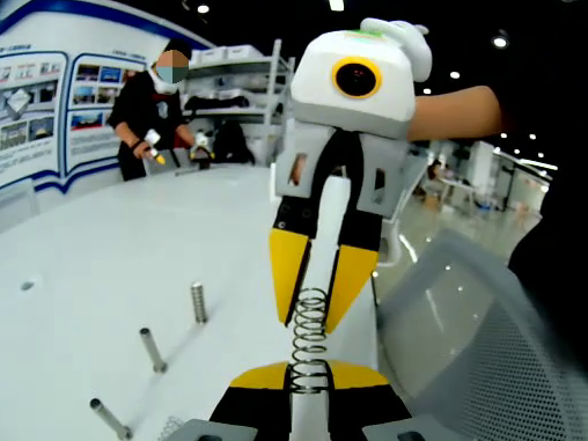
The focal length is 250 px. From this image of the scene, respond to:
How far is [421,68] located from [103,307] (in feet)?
1.45

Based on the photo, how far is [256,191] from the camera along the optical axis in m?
0.99

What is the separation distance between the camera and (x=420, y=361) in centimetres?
21.8

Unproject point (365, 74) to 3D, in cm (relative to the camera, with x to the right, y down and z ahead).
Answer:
(3.7, -7.9, 11.1)

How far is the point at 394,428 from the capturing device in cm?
4.5

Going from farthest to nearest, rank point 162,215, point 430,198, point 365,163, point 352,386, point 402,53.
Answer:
1. point 430,198
2. point 162,215
3. point 365,163
4. point 402,53
5. point 352,386

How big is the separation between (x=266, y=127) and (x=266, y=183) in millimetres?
1246

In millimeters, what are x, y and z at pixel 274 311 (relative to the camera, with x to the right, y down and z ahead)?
(-27, 124, 318)

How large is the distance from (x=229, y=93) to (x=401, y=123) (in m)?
2.64

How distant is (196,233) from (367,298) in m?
0.40

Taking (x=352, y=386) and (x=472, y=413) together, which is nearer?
(x=352, y=386)

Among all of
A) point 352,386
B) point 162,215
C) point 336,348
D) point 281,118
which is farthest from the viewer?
point 281,118

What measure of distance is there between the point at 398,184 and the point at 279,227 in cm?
7.5

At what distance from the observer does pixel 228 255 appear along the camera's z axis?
0.46m

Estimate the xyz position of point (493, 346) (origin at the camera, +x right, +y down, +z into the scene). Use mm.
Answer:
(189, 113, 151)

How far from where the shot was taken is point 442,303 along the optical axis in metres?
0.24

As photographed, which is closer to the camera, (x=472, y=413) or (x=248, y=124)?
(x=472, y=413)

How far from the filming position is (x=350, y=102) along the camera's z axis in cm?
13.0

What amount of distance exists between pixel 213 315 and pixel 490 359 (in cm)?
32.7

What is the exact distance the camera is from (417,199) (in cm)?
466.8

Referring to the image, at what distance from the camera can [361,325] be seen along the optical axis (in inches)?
11.92

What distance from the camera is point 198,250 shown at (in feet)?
1.51

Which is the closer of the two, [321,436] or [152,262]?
[321,436]
